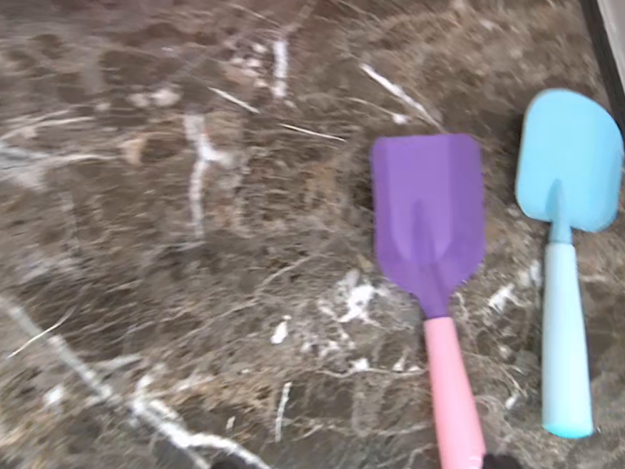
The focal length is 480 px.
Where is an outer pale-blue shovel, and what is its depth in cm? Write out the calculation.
Location: (568, 180)
Opposite edges: (542, 420), (578, 94)
Size in the image = √((578 − 542)² + (420 − 94)²) = 328 px
Real size ≈ 19.4 cm
Depth = focal length × real size ÷ size in the image = 480 × 19.4 ÷ 328 = 28.4 cm
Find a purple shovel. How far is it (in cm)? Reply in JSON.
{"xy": [426, 170], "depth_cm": 28.1}
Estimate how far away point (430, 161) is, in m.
0.28
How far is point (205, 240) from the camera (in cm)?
27.2
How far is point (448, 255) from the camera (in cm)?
28.3
